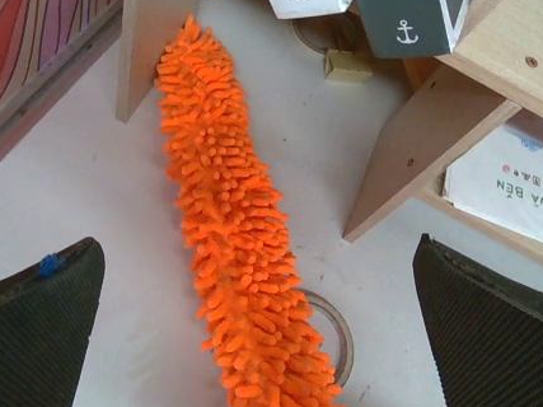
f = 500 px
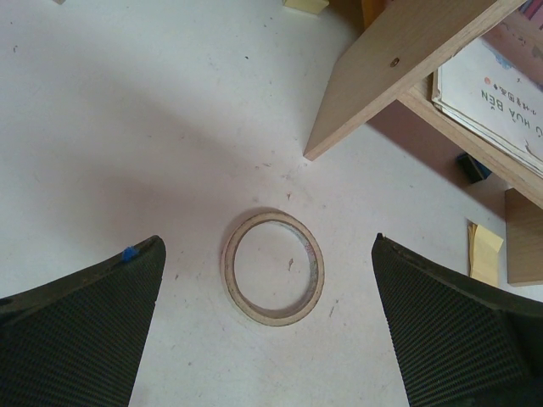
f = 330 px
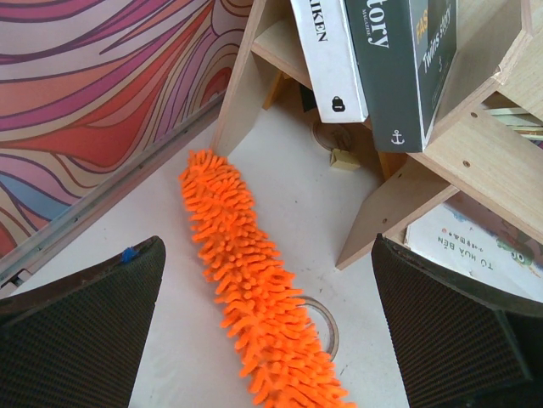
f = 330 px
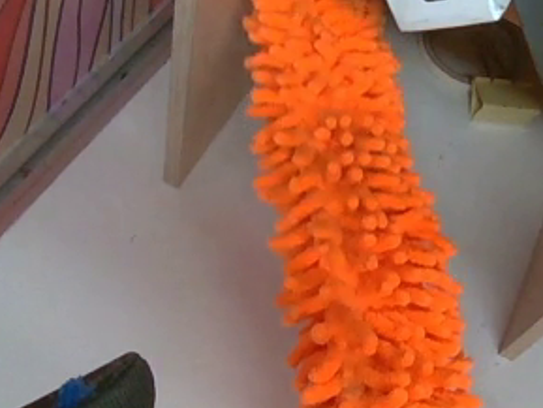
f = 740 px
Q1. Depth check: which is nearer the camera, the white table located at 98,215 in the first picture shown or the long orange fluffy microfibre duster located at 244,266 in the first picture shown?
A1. The long orange fluffy microfibre duster.

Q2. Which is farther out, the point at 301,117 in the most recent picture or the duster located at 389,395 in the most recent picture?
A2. The point at 301,117 in the most recent picture.

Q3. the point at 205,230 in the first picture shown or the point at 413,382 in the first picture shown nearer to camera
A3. The point at 205,230 in the first picture shown.

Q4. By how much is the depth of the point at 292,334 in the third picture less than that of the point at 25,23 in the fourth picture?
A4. 17 cm.

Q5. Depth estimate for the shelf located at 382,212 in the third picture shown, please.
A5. 47 cm.

